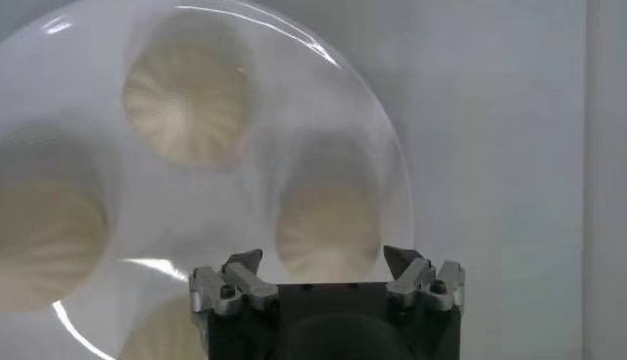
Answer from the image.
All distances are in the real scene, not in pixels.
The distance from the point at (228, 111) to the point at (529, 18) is 29.4 centimeters.
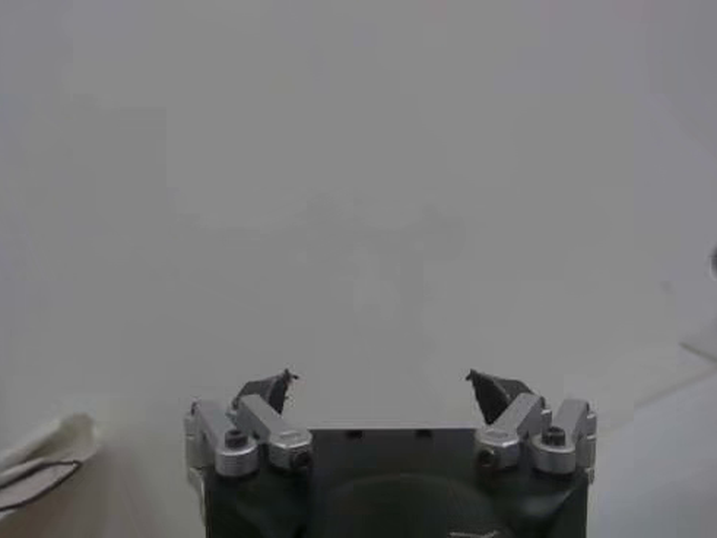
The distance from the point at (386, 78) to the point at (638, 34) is 31.5 centimeters.
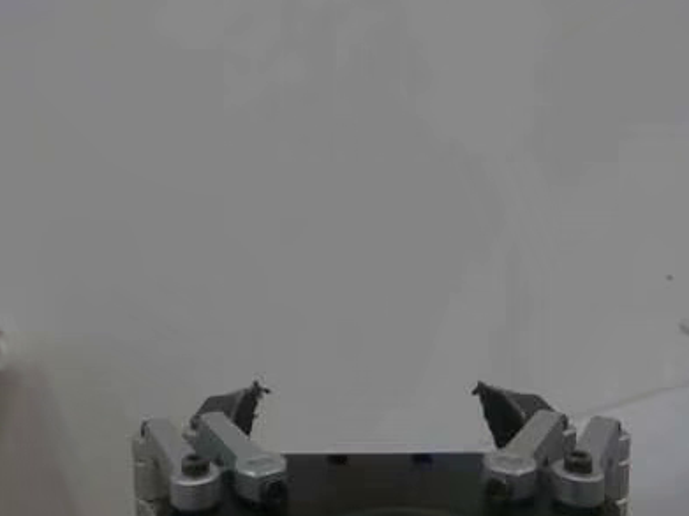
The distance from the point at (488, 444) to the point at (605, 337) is 18.7 centimeters.
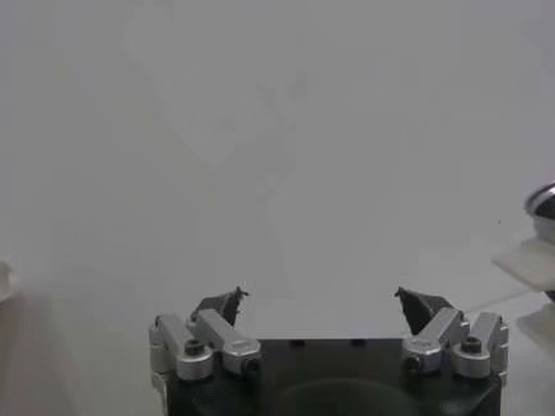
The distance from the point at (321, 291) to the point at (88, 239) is 37.2 centimeters.
